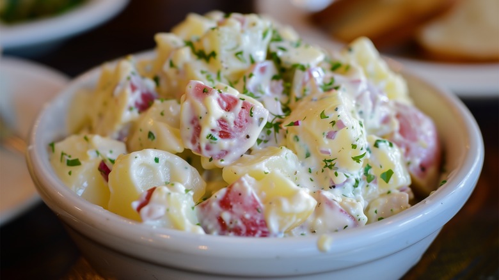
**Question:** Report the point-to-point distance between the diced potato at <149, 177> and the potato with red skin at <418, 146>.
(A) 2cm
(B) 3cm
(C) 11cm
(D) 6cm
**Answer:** C

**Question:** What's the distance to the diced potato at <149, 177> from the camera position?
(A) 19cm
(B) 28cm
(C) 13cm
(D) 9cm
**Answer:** B

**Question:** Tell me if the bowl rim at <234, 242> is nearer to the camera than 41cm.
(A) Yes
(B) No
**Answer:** A

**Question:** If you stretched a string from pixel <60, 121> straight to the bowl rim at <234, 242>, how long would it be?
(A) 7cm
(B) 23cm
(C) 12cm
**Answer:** C

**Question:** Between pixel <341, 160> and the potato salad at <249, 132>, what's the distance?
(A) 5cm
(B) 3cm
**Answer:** B

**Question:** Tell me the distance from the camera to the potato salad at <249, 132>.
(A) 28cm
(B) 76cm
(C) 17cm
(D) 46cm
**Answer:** A

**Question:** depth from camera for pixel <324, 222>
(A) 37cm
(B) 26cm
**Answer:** B

